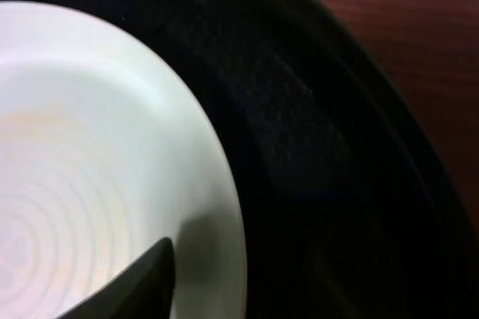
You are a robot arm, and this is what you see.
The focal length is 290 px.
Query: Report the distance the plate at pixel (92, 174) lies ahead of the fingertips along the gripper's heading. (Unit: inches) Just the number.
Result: 0.9
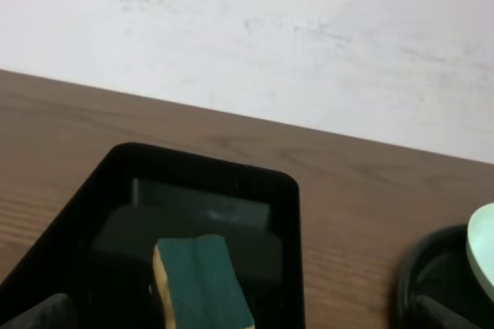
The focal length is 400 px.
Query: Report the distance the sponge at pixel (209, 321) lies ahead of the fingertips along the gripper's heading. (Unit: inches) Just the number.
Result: 4.7
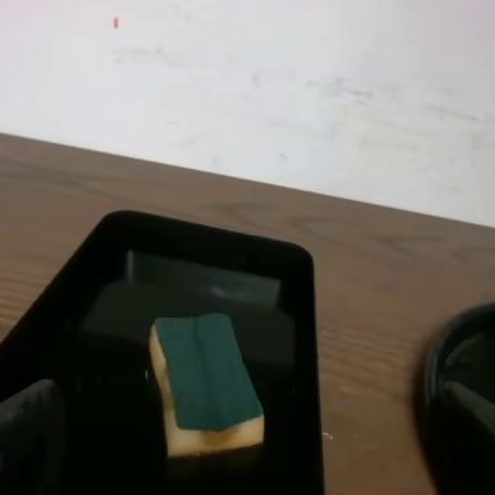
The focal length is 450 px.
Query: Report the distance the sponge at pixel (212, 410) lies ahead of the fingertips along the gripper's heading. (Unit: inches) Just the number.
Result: 4.7
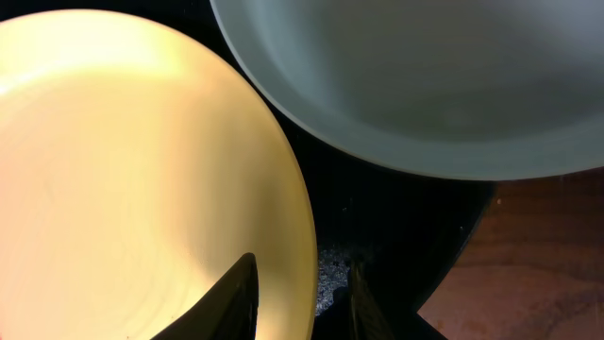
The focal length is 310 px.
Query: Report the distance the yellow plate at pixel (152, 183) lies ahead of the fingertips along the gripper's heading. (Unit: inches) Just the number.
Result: 1.4
